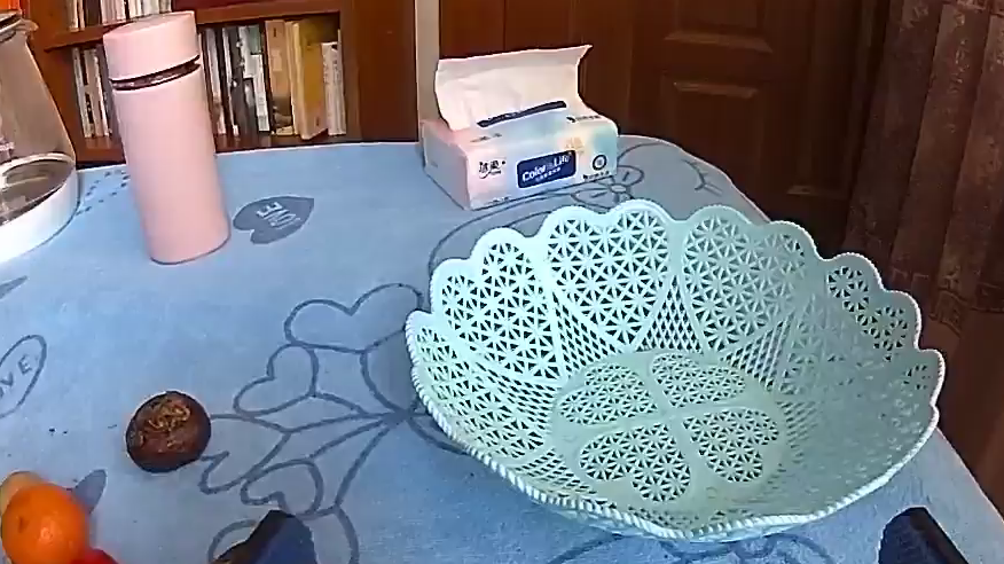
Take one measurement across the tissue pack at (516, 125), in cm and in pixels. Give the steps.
Real span ≈ 10.6 cm
Edge pixels: (498, 54), (533, 193)
Span in the image = √((533 - 498)² + (193 - 54)²) = 143 px
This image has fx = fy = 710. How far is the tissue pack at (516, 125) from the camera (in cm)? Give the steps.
Distance from the camera = focal length · real span / span in the image = 710 · 10.6 / 143 = 52.6 cm
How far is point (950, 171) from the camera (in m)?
0.794
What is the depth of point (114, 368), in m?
0.318
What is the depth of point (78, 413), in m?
0.287
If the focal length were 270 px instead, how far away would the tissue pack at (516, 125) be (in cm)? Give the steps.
Distance from the camera = focal length · real span / span in the image = 270 · 10.6 / 143 = 20.0 cm
